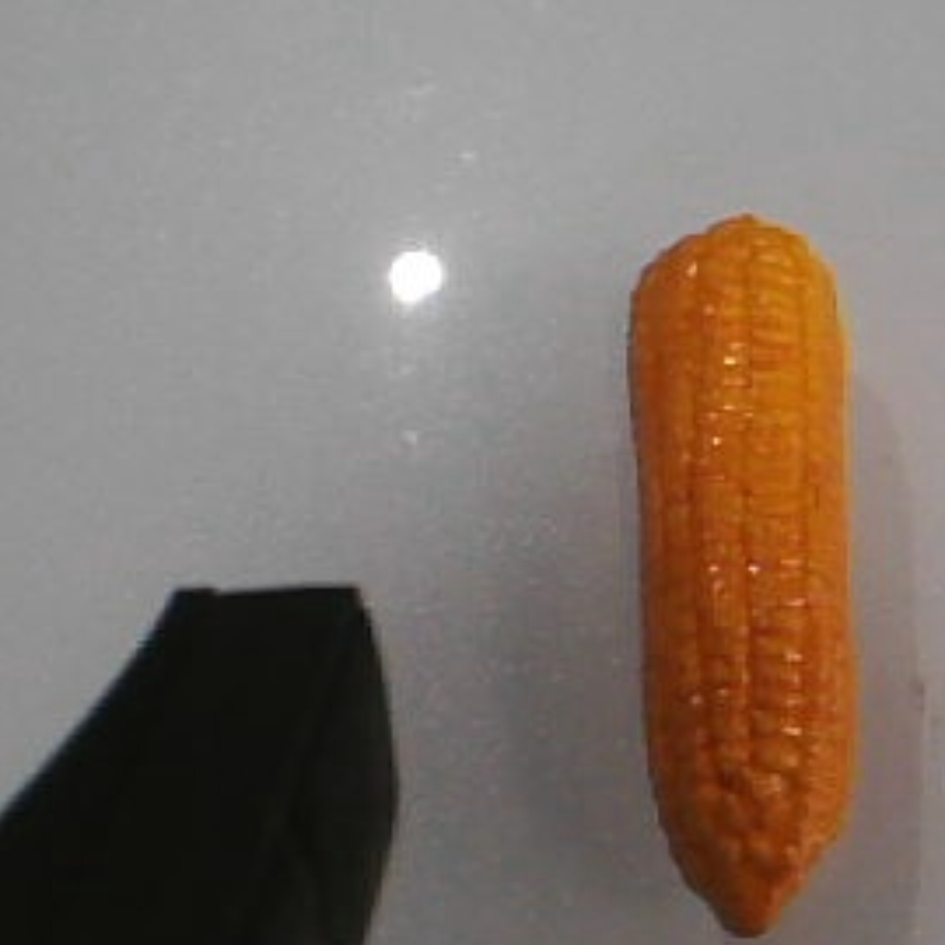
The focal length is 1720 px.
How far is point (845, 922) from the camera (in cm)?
32.4
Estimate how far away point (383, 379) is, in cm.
38.9
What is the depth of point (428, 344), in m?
0.393
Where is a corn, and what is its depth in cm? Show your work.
Pixel: (736, 323)
Edges: (734, 222), (755, 932)
Size in pixels = √((755 - 734)² + (932 - 222)²) = 710 px
Real size ≈ 13.4 cm
Distance = focal length × real size / size in pixels = 1720 × 13.4 / 710 = 32.5 cm
